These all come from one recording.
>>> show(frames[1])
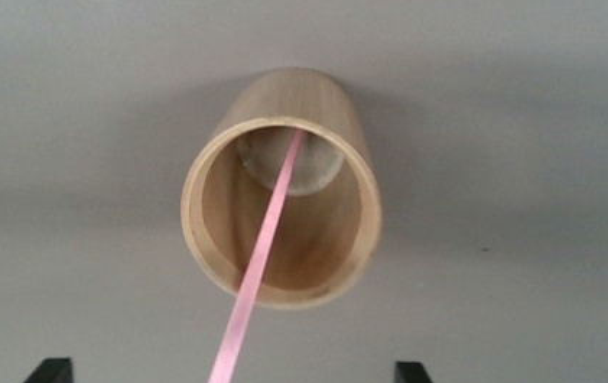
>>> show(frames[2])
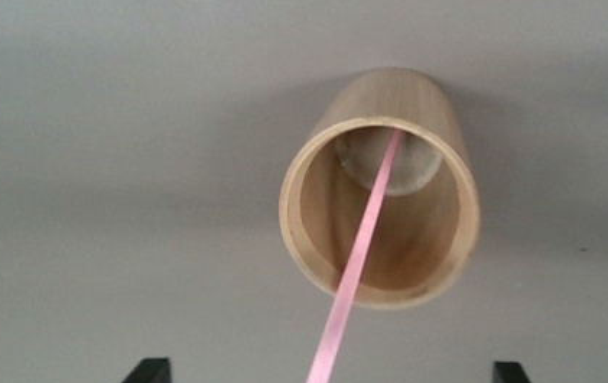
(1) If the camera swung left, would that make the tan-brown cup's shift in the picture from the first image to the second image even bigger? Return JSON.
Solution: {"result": "yes"}
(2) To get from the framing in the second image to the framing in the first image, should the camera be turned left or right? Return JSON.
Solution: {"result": "right"}
